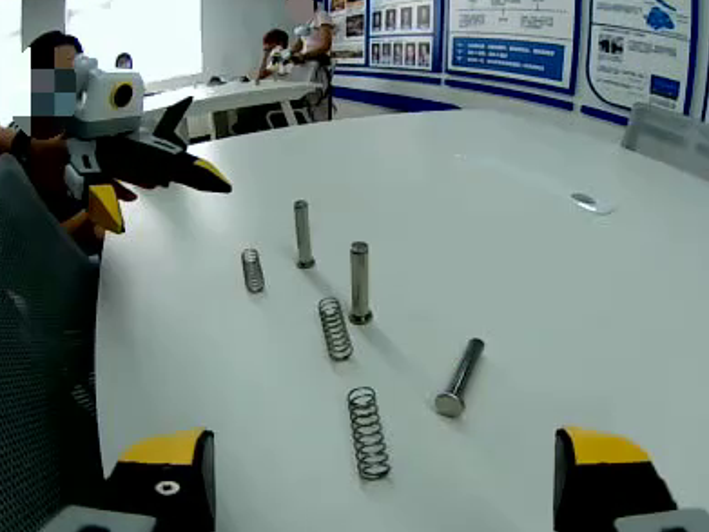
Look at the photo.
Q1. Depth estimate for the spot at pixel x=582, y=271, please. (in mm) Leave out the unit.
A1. 317

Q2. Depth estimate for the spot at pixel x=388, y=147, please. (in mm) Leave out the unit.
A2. 694

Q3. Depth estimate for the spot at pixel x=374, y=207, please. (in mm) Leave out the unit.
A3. 444

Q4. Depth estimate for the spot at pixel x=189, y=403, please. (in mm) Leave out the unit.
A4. 206

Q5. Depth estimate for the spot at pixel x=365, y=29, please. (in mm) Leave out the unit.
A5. 3381

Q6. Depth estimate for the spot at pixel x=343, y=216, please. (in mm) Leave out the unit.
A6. 426

